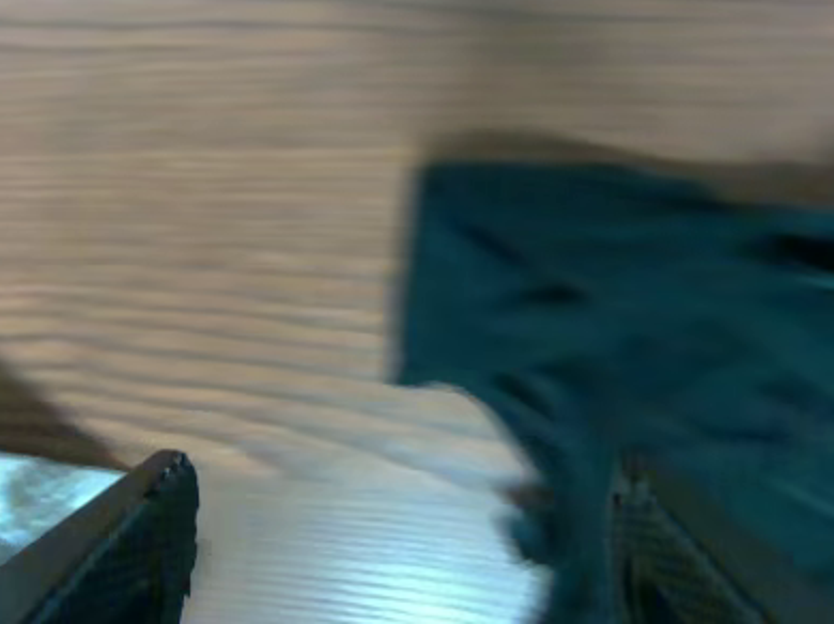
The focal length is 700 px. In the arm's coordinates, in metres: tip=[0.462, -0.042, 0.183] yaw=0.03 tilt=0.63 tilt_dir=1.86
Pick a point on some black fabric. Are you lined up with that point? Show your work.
Black fabric: pixel (813, 353)
Where the gripper would land if lowered vertically: (472, 396)
Error right in the picture ~ 0.129 m
Error up in the picture ~ 0.018 m
Picture right, in the arm's axes = (cos(yaw), sin(yaw)) = (cos(0.03), sin(0.03)) = (1.000, 0.030)
Picture up, in the arm's axes = (-sin(yaw), cos(yaw)) = (-0.030, 1.000)
Move = error right * picture right + error up * picture up = 0.129 * (1.000, 0.030) + 0.018 * (-0.030, 1.000) = (0.128, 0.022) m
New position = tip + move = (0.462, -0.042) + (0.128, 0.022) = (0.590, -0.020) m
Distance to move = sqrt(0.128**2 + 0.022**2) = 0.130 m
Lined up (within 0.02 m)? 0.130 >= 0.02, so no
